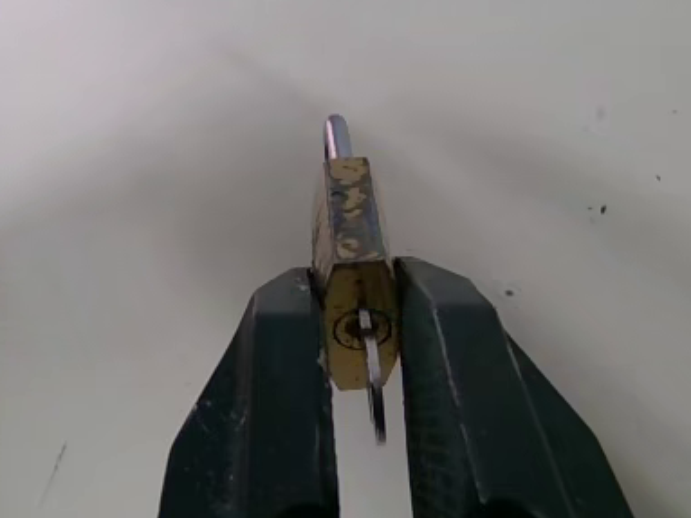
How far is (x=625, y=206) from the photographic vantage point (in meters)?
0.212

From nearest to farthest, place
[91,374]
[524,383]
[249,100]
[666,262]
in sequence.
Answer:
1. [524,383]
2. [666,262]
3. [91,374]
4. [249,100]

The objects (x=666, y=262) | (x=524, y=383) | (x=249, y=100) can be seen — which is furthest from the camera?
(x=249, y=100)

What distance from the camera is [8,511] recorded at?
230mm

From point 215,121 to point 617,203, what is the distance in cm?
18.0

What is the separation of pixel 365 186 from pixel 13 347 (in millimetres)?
222

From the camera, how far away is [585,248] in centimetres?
20.9

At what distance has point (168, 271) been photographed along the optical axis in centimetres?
26.7

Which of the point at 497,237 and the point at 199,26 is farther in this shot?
the point at 199,26

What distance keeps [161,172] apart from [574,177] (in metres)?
0.174

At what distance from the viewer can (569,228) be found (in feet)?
0.706

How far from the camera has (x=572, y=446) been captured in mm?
67

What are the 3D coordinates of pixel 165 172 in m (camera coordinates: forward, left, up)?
(0.308, 0.080, 0.038)

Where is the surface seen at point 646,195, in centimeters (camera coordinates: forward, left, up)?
(21.2, -8.7, 1.8)

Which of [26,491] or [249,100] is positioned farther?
[249,100]

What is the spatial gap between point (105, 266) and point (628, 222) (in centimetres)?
19.4

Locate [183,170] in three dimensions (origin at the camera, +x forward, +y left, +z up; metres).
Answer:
(0.303, 0.071, 0.038)

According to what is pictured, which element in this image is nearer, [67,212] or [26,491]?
[26,491]

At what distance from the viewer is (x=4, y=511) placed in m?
0.230

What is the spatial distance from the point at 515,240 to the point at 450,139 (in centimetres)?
5.5

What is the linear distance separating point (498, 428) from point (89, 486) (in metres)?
0.193

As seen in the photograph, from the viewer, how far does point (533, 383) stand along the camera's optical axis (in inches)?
2.84

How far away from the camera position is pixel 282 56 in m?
0.335
